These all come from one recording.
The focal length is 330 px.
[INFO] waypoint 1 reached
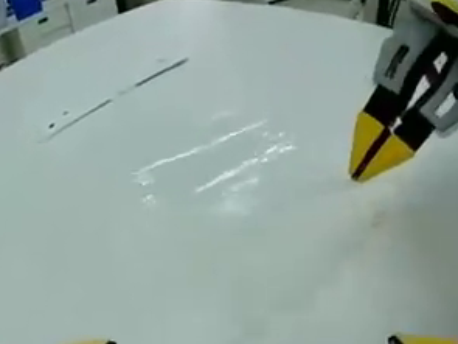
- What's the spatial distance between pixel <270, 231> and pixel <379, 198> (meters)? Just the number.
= 0.110
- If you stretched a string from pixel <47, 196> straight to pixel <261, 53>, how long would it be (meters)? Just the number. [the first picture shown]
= 0.435
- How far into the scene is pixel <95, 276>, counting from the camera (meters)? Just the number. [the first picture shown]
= 0.248
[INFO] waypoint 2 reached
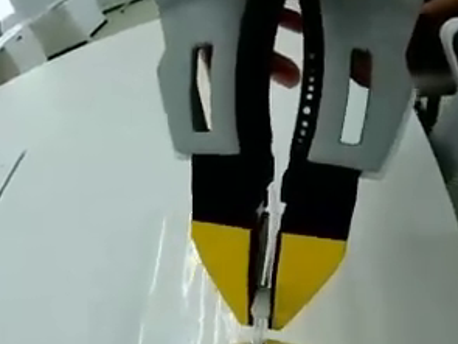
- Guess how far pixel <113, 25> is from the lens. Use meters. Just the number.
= 3.689
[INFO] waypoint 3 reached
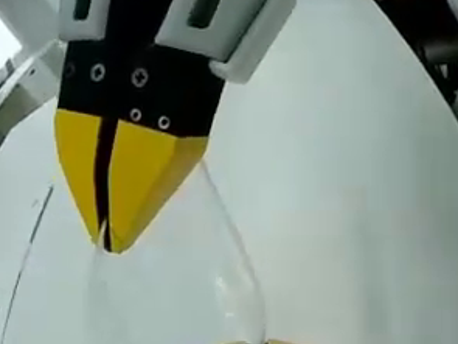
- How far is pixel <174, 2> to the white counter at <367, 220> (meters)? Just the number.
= 0.205
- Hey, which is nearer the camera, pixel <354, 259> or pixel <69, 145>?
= pixel <69, 145>
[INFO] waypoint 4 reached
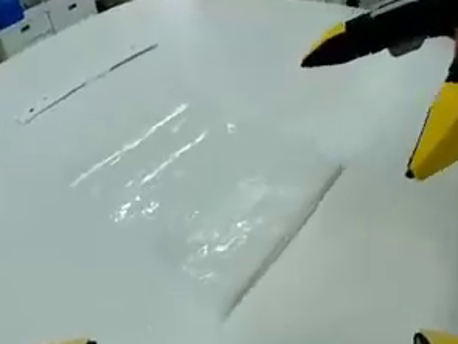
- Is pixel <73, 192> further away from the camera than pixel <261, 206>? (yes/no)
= Yes
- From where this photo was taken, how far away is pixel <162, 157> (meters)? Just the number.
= 0.315
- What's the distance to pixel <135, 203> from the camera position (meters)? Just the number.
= 0.272
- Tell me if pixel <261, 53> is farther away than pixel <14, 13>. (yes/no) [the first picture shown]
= No
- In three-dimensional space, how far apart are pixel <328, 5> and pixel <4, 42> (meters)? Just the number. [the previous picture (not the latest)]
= 5.481
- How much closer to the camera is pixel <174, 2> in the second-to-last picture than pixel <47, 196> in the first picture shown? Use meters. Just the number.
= 0.248
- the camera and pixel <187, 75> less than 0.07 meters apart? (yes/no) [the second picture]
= No
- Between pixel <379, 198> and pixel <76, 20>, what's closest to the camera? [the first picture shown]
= pixel <379, 198>
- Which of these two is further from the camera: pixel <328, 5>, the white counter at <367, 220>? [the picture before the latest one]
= pixel <328, 5>
